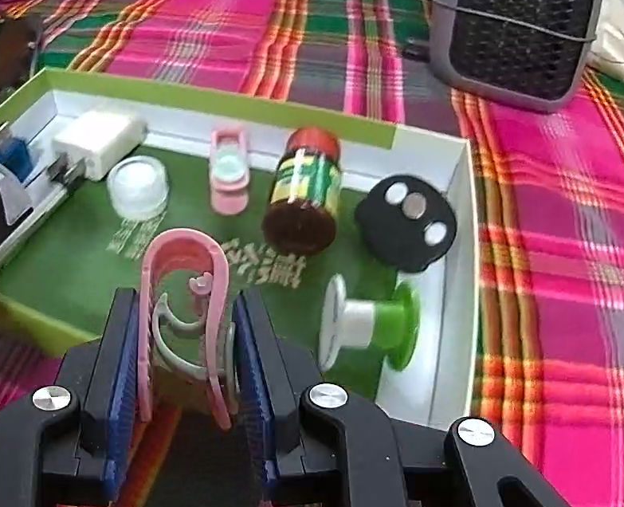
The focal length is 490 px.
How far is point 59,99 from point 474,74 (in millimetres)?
269

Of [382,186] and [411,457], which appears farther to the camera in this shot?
[382,186]

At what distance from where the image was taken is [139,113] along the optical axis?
249 mm

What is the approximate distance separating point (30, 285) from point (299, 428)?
160 millimetres

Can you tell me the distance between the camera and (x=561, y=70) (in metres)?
0.284

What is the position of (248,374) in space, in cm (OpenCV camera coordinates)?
(-1.2, 2.4, 9.5)

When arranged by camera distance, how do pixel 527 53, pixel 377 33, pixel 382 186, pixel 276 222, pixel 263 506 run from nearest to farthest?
pixel 263 506
pixel 276 222
pixel 382 186
pixel 527 53
pixel 377 33

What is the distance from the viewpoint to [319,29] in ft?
1.210

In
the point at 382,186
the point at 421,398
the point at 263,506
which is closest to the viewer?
the point at 263,506

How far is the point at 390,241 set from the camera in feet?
0.703

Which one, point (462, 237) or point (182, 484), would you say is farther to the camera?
point (462, 237)

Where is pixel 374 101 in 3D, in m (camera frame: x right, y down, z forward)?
(0.043, -0.095, 0.306)

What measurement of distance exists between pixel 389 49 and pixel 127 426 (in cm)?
34.7

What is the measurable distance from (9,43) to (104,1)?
0.112 m

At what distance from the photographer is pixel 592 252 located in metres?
0.242

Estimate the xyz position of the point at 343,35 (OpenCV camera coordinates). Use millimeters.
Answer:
(31, -171, 367)

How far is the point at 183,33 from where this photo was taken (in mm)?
337

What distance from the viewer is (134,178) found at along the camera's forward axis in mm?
211

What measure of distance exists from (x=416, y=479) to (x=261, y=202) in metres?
0.176

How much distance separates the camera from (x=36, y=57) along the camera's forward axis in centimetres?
29.0

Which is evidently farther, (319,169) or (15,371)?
(319,169)

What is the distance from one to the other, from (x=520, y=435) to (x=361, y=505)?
14.2 cm

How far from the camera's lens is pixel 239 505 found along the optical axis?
150 millimetres
